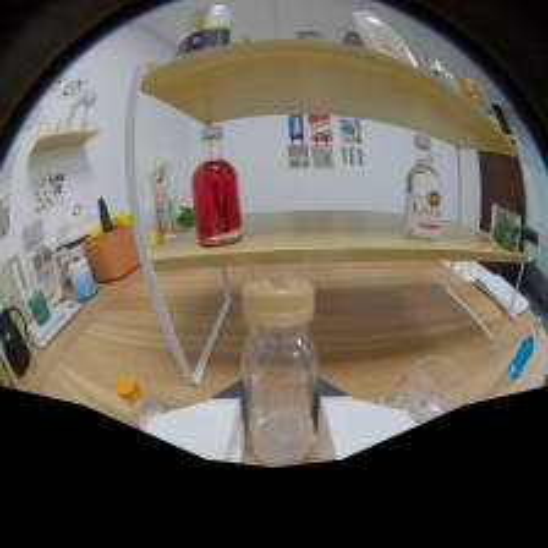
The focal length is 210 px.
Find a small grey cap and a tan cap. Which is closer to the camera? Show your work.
Small grey cap: at (422, 140), depth ≈ 12.3 cm
Tan cap: at (272, 302), depth ≈ 8.5 cm
Comparison: 8.5 < 12.3
Closer to the camera: tan cap
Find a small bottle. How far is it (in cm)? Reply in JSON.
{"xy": [216, 194], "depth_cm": 14.6}
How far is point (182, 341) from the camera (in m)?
0.294
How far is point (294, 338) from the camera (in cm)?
9.2
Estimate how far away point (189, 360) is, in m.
0.257
